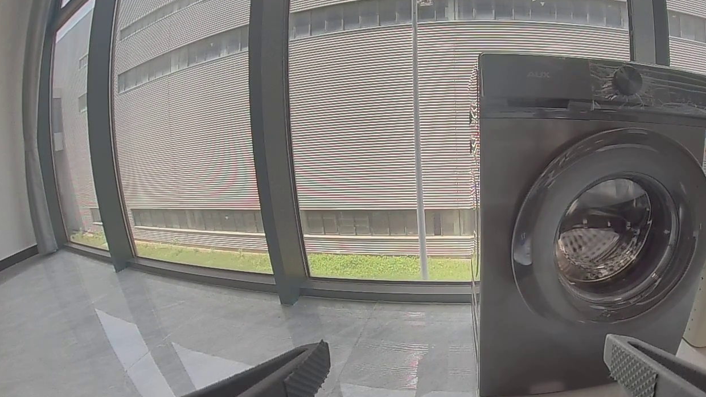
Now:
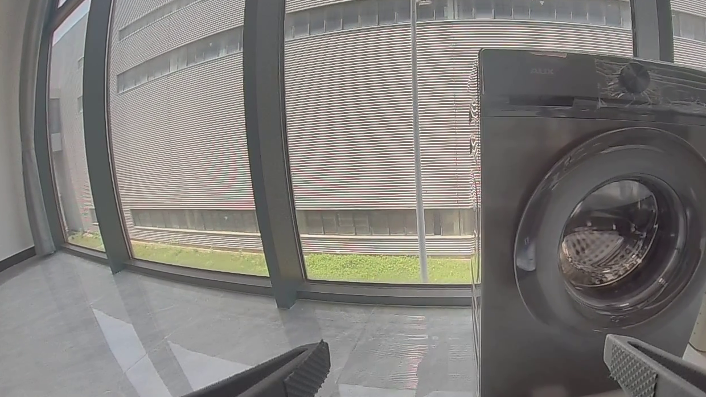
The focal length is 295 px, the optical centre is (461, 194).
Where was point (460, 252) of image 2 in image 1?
[460, 252]
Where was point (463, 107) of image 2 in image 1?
[463, 109]
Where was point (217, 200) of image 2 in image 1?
[218, 200]
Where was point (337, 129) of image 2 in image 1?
[340, 128]
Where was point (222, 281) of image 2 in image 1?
[226, 278]
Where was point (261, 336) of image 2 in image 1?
[264, 332]
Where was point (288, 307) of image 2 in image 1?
[291, 303]
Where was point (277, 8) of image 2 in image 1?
[282, 8]
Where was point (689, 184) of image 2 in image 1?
[681, 182]
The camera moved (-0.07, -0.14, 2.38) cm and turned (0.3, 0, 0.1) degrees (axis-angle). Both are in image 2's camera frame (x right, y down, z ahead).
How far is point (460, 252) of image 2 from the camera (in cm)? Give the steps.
Same point in image 1: (460, 252)
Lens distortion: small
Without the rotation = (460, 252) rotated by (-0.3, 0, -0.1) degrees = (460, 254)
Shift in y = 254 − 252 = 2 px, too small to triangulate
Depth by eye ≈ 117.2 cm
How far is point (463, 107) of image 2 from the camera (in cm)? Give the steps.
Same point in image 1: (463, 109)
Lens distortion: small
Without the rotation = (463, 109) rotated by (-0.3, 0, -0.1) degrees = (463, 111)
Shift in y = 111 − 107 = 4 px, too small to triangulate
Depth by eye ≈ 106.2 cm
